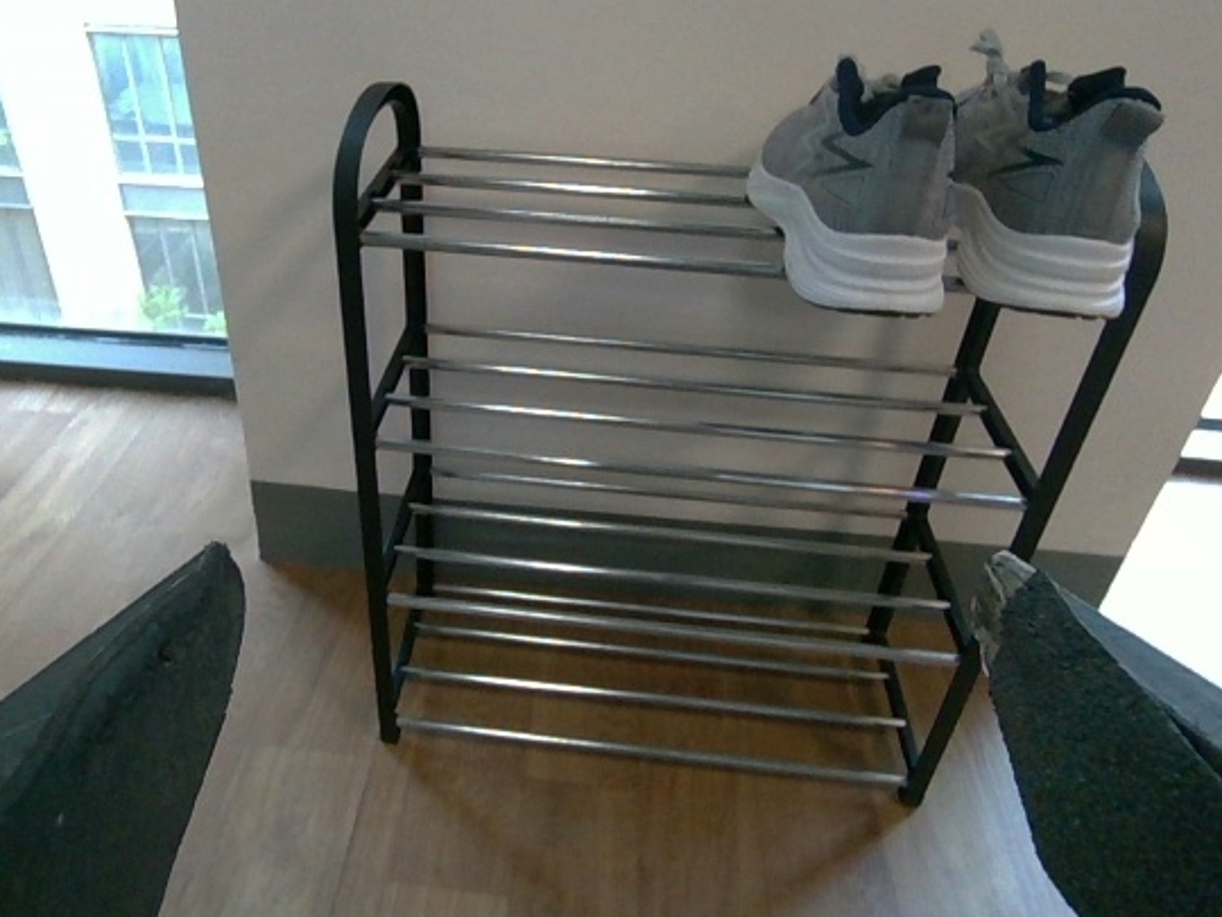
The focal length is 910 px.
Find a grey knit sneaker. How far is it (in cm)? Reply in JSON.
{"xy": [849, 175], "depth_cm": 45.7}
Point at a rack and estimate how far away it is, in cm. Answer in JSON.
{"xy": [743, 662], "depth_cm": 84.1}
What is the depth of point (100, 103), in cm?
124.8
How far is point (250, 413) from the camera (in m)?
0.87
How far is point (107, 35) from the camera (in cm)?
119.8
